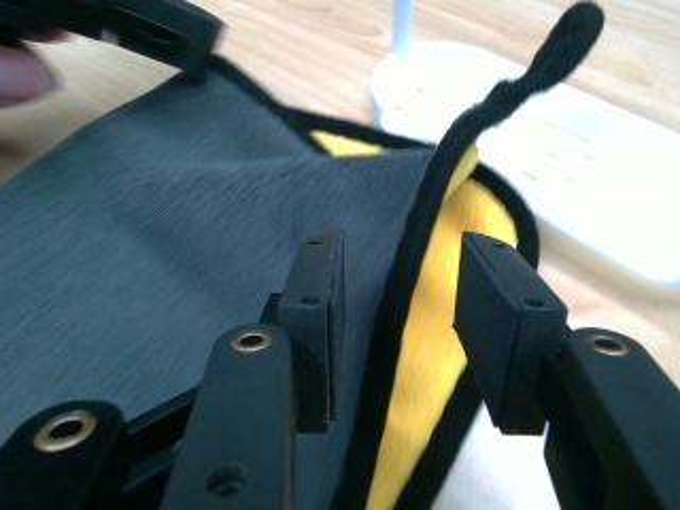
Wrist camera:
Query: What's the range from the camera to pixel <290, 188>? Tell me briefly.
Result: About 17.6 cm.
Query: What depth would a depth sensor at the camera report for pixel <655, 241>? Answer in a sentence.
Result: It's 16.2 cm away.
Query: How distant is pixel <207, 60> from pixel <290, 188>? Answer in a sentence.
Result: It's about 7.3 cm.
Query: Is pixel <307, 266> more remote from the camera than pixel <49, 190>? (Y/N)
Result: N
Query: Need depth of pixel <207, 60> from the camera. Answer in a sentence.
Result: It's 20.0 cm away.
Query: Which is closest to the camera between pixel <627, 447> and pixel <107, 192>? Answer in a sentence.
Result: Pixel <627, 447> is nearer.
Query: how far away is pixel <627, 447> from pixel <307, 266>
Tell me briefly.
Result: Roughly 5.8 cm.
